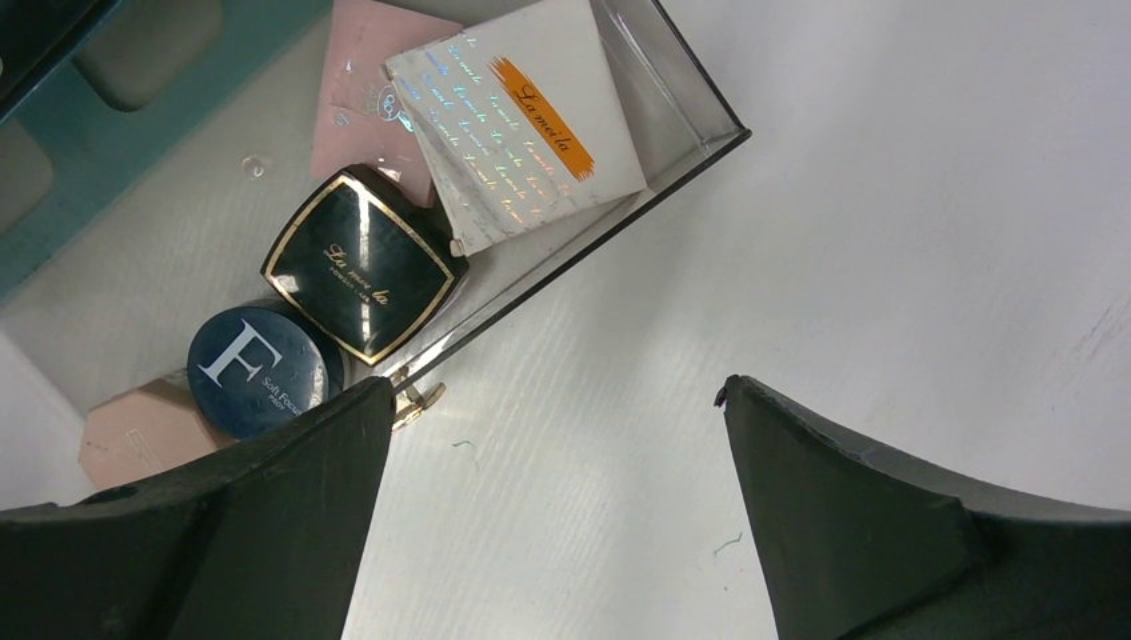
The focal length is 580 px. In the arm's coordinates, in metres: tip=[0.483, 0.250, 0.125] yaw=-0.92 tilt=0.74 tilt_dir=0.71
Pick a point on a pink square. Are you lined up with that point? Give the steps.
Pink square: pixel (360, 80)
Going straight down, the gripper lands at: (574, 321)
Gap right in the picture ~ -0.084 m
Gap up in the picture ~ 0.099 m
Picture right, in the arm's axes = (cos(yaw), sin(yaw)) = (cos(-0.92), sin(-0.92)) = (0.606, -0.796)
Picture up, in the arm's axes = (-sin(yaw), cos(yaw)) = (0.796, 0.606)
Move = gap right * picture right + gap up * picture up = -0.084 * (0.606, -0.796) + 0.099 * (0.796, 0.606) = (0.028, 0.127) m
Goal = tip + move = (0.483, 0.250) + (0.028, 0.127) = (0.511, 0.377) m
Length of the move = sqrt(0.028**2 + 0.127**2) = 0.130 m
Lined up (within 0.02 m)? 0.130 >= 0.02, so no
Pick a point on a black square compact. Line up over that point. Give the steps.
Black square compact: pixel (363, 263)
Going straight down, the gripper lands at: (574, 321)
Gap right in the picture ~ -0.083 m
Gap up in the picture ~ 0.028 m
Picture right, in the arm's axes = (cos(yaw), sin(yaw)) = (cos(-0.92), sin(-0.92)) = (0.606, -0.796)
Picture up, in the arm's axes = (-sin(yaw), cos(yaw)) = (0.796, 0.606)
Move = gap right * picture right + gap up * picture up = -0.083 * (0.606, -0.796) + 0.028 * (0.796, 0.606) = (-0.028, 0.083) m
Goal = tip + move = (0.483, 0.250) + (-0.028, 0.083) = (0.455, 0.333) m
Length of the move = sqrt((-0.028)**2 + 0.083**2) = 0.088 m
Lined up before the move (within 0.02 m)? 0.088 >= 0.02, so no
